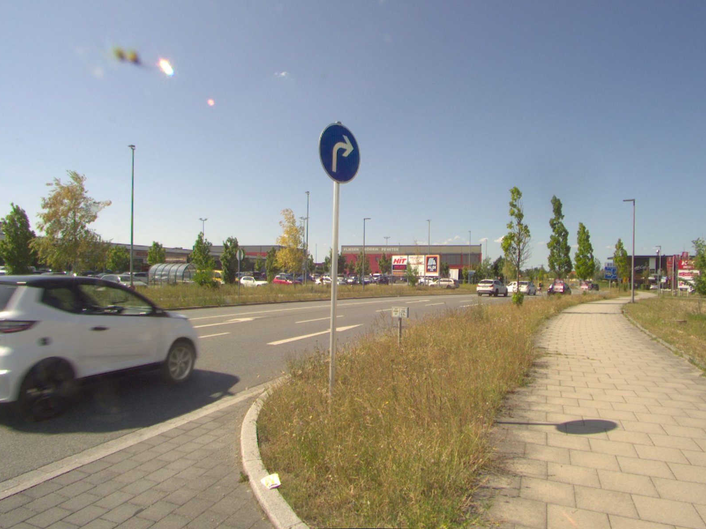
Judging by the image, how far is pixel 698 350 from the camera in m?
8.65

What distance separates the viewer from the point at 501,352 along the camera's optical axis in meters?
7.51

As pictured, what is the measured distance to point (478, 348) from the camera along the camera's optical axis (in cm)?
778

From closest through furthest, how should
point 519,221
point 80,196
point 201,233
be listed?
point 519,221, point 80,196, point 201,233

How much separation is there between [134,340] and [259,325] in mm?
7185

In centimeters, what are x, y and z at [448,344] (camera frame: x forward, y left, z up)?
(843, -188, -151)

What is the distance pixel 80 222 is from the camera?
22.6m

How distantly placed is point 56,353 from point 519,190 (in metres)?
19.0

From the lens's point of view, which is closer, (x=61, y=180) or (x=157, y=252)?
(x=61, y=180)

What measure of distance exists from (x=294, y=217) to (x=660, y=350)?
32.1 m

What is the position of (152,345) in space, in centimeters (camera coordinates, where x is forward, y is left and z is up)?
(615, 281, -110)

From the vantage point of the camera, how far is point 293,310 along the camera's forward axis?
62.0ft

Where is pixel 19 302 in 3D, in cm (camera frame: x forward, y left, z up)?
(442, 334, -37)

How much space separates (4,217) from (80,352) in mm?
26525

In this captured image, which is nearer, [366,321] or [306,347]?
[306,347]

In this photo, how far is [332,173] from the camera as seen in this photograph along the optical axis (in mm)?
4454

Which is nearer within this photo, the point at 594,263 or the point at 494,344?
the point at 494,344

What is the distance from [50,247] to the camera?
2172cm

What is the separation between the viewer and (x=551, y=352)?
334 inches

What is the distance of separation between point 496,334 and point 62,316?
7688 millimetres

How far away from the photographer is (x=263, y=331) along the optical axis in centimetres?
1158

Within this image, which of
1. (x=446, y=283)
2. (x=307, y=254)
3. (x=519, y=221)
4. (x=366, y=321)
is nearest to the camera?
(x=366, y=321)

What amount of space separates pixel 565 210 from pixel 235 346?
27962mm
